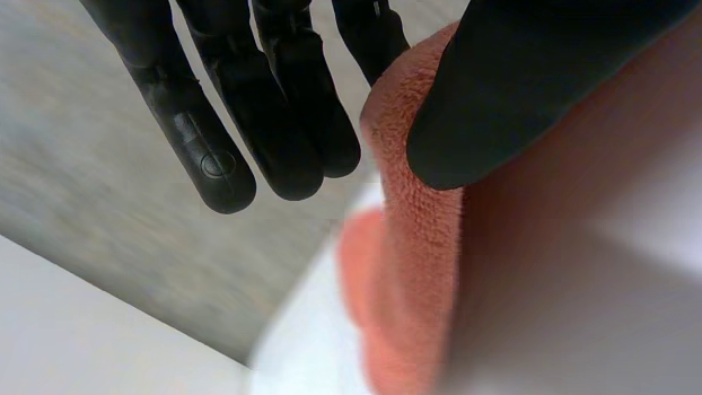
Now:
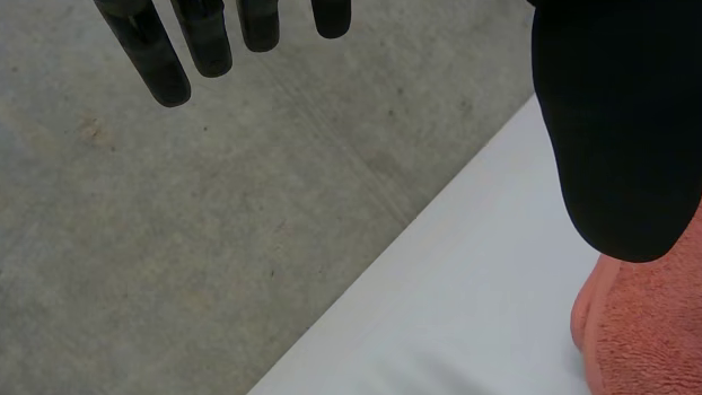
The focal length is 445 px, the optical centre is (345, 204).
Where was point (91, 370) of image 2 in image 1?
[173, 242]
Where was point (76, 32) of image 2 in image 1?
out of view
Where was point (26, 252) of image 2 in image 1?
[78, 136]
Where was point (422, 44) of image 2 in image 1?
out of view
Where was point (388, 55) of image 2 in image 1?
out of view
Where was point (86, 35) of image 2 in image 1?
out of view
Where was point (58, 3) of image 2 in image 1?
out of view
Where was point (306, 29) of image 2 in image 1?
out of view
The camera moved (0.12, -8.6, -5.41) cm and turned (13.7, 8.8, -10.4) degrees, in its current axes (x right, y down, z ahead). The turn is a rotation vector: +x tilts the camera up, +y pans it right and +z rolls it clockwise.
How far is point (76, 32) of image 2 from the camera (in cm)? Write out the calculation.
In image 1: out of view, so can't triangulate
Estimated depth: about 57.6 cm
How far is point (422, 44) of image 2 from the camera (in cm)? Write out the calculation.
In image 1: out of view, so can't triangulate
Estimated depth: about 72.8 cm
